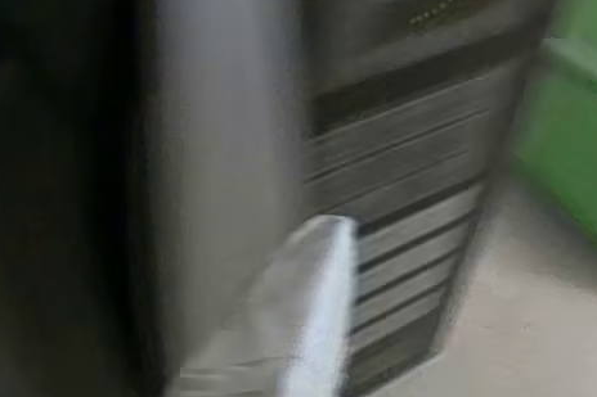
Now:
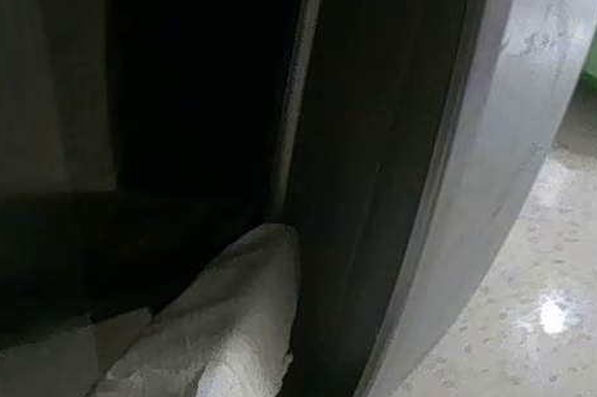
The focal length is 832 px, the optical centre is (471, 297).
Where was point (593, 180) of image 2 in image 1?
[564, 303]
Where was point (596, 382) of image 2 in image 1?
out of view
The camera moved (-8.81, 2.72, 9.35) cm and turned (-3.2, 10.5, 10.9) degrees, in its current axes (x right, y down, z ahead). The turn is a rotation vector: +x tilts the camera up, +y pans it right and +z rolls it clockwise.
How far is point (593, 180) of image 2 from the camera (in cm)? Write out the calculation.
In image 1: (564, 303)
Lens distortion: small
Without the rotation = (564, 303) rotated by (3.2, -10.5, -10.9) degrees = (407, 254)
Parallax in x = 407 - 593 = -186 px
Pixels from centre = 407 - 471 = -64 px
Depth = (focal length * move right - pixels from centre * move ahead) / parallax = (832 * (-8.81) - (-64) * 9.35) / (-186) = (-7329.92 - (-598.4)) / (-186) = -6731.52 / (-186) = 36.2 cm
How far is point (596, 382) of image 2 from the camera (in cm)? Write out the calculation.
In image 1: out of view, so can't triangulate
Estimated depth ≈ 30.0 cm
